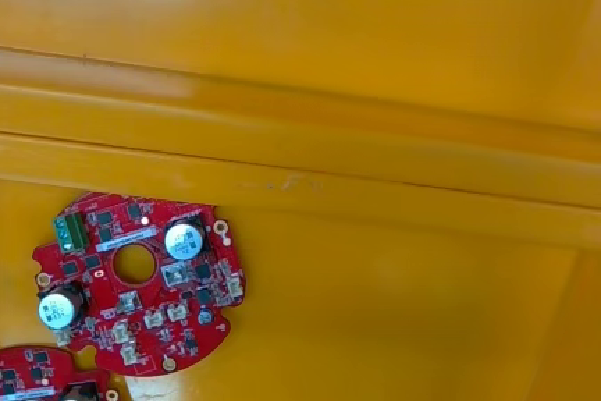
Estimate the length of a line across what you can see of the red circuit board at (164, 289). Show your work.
True size ≈ 9.5 cm
Endpoints: (37, 276), (243, 297)
Size in pixels = √((243 - 37)² + (297 - 276)²) = 207 px
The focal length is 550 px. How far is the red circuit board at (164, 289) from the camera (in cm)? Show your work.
Distance = focal length × true size / size in pixels = 550 × 9.5 / 207 = 25.2 cm
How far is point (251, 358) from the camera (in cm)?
27.4
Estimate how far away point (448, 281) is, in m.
0.263
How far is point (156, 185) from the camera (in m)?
0.177
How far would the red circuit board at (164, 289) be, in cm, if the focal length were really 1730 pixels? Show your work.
Distance = focal length × true size / size in pixels = 1730 × 9.5 / 207 = 79.4 cm
